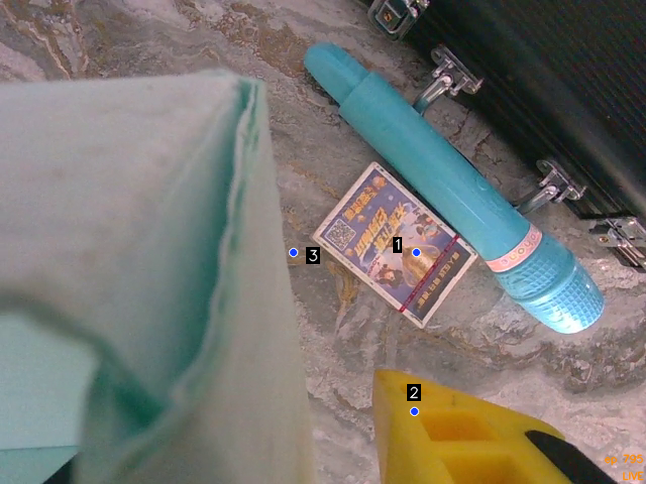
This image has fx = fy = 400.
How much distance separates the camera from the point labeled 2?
7.1cm
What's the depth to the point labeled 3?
24.4cm
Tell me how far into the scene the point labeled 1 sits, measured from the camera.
23.9cm
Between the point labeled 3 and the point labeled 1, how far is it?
7.6cm
